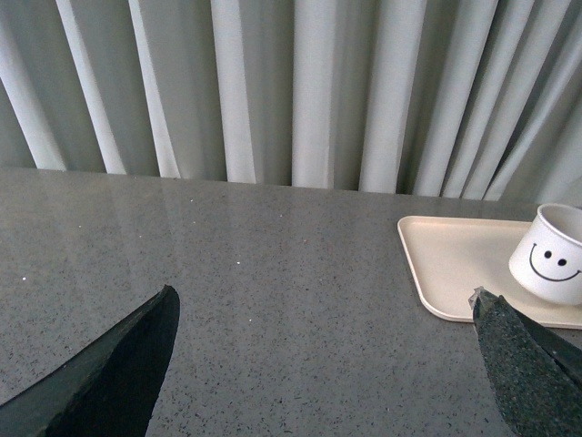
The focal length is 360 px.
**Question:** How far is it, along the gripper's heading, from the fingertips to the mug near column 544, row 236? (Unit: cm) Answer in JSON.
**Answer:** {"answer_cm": 26.1}

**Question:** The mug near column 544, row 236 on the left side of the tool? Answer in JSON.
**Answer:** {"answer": false}

